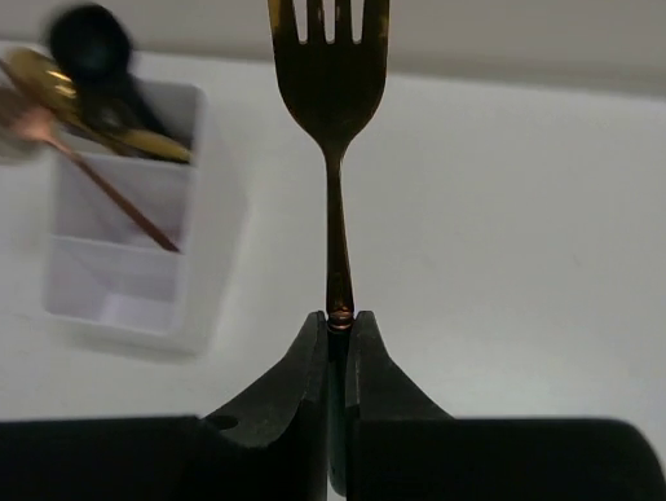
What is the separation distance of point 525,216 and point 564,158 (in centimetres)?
7.0

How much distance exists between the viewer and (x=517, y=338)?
0.376m

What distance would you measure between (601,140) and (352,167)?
0.223 m

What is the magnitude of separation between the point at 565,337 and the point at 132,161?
32.8 centimetres

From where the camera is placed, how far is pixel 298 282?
40.9 centimetres

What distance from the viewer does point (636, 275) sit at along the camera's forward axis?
1.272 feet

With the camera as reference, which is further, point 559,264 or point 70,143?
point 559,264

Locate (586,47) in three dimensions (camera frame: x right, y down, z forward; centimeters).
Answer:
(21.9, -17.6, 42.9)

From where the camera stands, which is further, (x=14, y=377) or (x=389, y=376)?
(x=14, y=377)

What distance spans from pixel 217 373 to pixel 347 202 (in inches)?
6.73

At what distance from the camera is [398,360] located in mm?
378

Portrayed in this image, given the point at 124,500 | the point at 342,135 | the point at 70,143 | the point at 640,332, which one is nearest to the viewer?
the point at 124,500

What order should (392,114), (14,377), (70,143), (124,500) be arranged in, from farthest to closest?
1. (392,114)
2. (14,377)
3. (70,143)
4. (124,500)

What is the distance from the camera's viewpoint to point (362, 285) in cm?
40.3

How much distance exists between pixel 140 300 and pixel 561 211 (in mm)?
348

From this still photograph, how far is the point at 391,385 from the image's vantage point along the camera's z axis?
90 millimetres

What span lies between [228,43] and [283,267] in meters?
0.233

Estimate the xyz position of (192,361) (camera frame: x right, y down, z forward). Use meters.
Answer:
(-0.106, 0.084, 0.391)

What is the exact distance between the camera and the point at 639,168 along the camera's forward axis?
0.425 m

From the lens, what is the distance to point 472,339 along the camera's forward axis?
379 mm

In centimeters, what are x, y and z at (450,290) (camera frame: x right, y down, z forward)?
(9.2, 3.1, 39.5)

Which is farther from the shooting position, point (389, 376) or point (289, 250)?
point (289, 250)

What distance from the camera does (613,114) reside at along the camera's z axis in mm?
449
